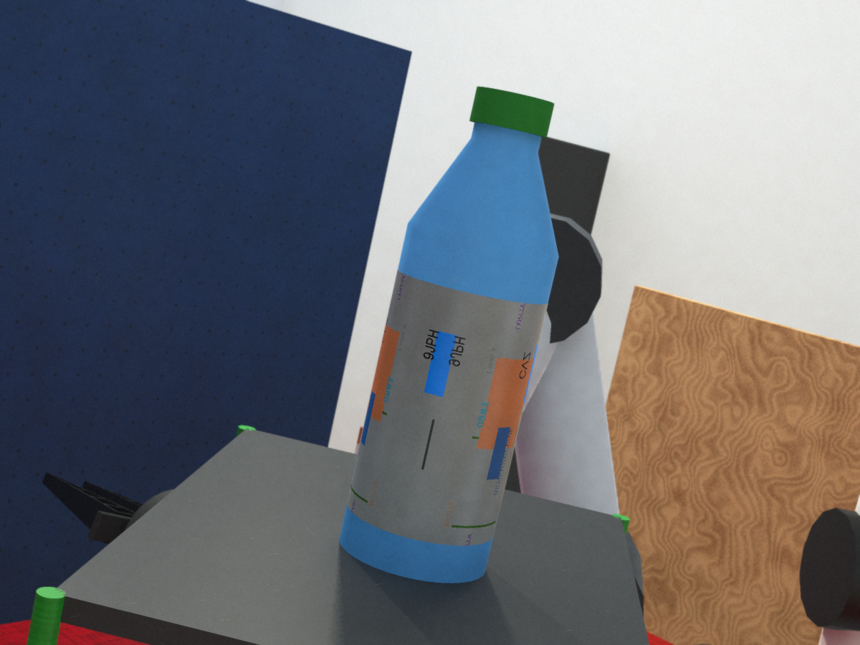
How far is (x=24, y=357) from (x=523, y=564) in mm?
921

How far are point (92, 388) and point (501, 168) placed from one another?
1012mm

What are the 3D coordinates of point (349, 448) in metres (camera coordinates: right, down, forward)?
(-0.289, 0.450, 4.487)

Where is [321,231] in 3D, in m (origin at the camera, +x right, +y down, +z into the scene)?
(-0.136, -0.115, 1.575)

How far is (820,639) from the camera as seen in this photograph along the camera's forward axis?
3.333ft

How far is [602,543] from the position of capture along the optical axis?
569 mm

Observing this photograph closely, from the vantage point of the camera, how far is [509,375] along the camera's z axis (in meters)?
0.46

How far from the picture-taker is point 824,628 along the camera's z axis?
1014 mm

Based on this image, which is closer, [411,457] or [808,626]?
[411,457]

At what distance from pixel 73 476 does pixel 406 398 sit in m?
1.02

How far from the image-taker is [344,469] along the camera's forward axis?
0.60m

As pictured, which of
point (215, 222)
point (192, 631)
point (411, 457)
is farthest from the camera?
point (215, 222)

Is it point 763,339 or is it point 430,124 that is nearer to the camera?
point 763,339

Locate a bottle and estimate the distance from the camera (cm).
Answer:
(457, 354), 45.6 cm

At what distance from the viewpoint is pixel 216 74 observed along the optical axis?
1.40 metres

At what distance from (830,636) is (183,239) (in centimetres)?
80.9

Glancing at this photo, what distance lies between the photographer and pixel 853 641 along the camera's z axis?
98.4 centimetres

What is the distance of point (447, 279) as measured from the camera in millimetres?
454
